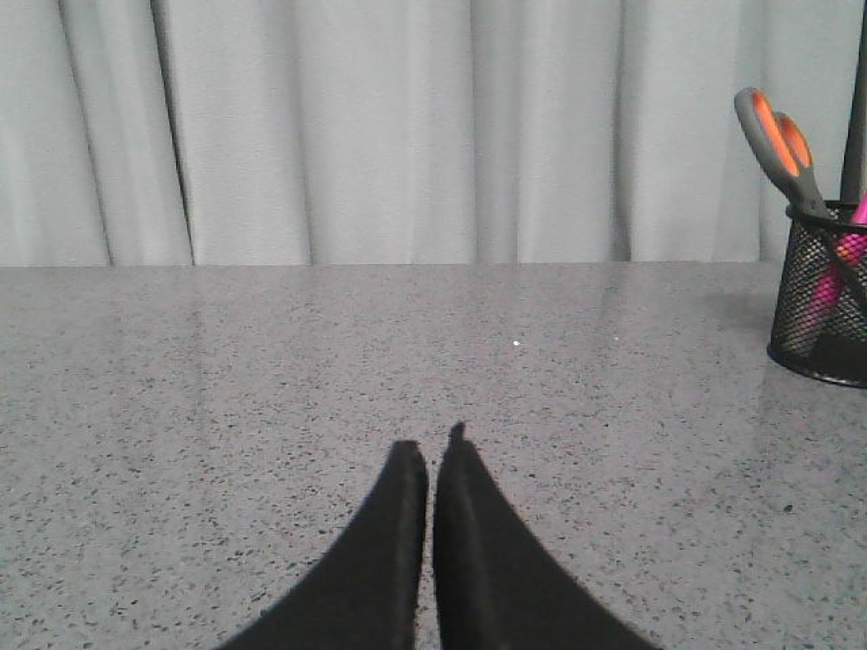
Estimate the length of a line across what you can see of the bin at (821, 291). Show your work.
True span ~ 9.7 cm
Edge pixels: (816, 215), (816, 377)
Span in pixels = 377 - 215 = 162 px
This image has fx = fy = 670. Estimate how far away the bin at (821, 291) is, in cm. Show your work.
Depth = focal length * true span / span in pixels = 670 * 9.7 / 162 = 40.1 cm
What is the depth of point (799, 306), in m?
0.409
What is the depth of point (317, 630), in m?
0.063
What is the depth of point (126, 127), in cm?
56.7
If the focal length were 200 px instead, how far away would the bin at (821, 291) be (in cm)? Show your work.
Depth = focal length * true span / span in pixels = 200 * 9.7 / 162 = 12.0 cm
